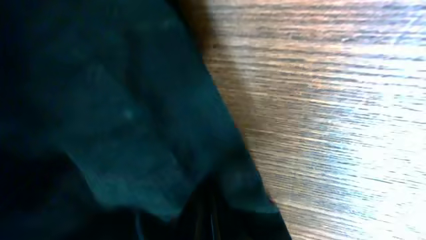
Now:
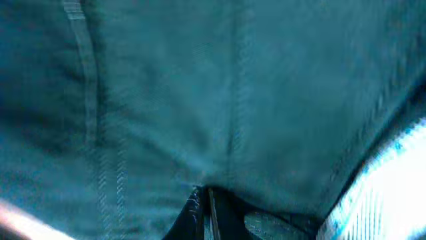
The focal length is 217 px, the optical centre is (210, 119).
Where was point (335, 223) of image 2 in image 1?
out of view
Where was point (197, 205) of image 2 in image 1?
on the gripper
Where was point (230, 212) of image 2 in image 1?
on the gripper
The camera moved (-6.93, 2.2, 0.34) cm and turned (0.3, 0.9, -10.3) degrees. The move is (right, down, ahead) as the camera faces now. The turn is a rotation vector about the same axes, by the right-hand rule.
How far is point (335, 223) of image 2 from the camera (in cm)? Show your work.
Match in image 1: out of view, so can't triangulate
Depth: about 10.8 cm
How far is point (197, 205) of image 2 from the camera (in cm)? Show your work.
Match in image 1: it moves with the camera, so can't triangulate
Depth: about 7.4 cm
